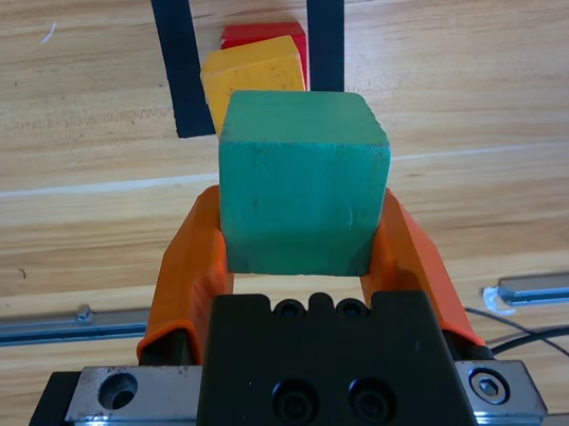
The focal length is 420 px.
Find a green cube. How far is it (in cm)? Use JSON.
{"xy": [302, 182], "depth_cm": 10.0}
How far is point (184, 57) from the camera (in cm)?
23.4
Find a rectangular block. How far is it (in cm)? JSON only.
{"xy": [255, 67], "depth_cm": 15.9}
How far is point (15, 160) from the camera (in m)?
0.264
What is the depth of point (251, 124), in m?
0.103
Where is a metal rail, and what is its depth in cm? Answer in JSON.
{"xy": [14, 332], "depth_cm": 31.9}
